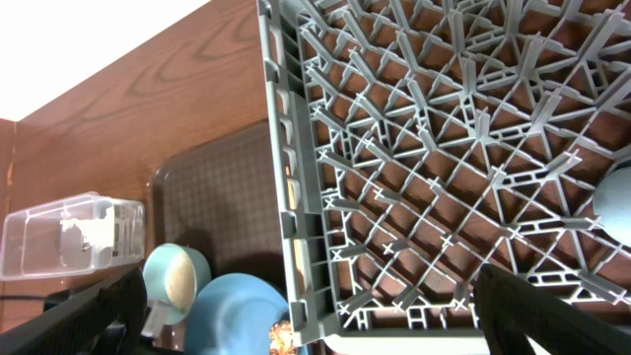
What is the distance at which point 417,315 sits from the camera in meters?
0.359

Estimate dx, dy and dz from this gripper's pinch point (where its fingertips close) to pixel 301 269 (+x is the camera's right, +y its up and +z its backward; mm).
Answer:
(-12, -70, -263)

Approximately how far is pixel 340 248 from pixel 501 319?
325 mm

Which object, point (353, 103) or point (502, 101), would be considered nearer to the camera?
point (502, 101)

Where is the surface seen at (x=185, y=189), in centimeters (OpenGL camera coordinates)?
(-22.3, -2.5, -56.4)

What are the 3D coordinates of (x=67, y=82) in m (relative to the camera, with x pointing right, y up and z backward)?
(-0.609, 0.233, -0.789)

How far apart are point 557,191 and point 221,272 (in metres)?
0.449

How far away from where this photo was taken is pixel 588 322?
63 millimetres

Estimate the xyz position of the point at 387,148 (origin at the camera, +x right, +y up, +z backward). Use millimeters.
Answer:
(94, 34, -397)

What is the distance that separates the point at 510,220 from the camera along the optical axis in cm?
33.0

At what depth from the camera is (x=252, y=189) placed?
1.628 ft

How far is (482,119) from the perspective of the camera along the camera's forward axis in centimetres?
29.3

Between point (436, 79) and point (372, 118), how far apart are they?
8.7 centimetres

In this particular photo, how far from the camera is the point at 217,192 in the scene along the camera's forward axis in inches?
20.83

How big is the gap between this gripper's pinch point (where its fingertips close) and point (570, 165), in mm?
271

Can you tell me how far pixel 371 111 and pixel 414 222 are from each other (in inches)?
5.72

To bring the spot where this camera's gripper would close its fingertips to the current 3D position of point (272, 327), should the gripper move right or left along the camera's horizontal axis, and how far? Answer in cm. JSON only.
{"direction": "left", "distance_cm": 5.3}

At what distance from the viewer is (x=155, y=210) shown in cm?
59.3

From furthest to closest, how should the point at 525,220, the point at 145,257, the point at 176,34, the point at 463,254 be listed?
1. the point at 176,34
2. the point at 145,257
3. the point at 463,254
4. the point at 525,220

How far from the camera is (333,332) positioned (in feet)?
1.233

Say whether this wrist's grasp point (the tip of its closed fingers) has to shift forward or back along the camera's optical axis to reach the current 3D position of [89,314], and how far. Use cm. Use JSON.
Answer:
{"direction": "back", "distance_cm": 2.6}

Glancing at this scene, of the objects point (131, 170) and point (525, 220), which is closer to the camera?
point (525, 220)

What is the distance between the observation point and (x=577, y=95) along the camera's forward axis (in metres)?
0.311

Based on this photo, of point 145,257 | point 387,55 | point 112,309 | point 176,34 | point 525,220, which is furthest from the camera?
point 176,34

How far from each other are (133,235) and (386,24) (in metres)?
0.544

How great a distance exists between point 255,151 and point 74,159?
1.760 feet

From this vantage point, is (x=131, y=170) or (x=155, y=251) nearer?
(x=155, y=251)
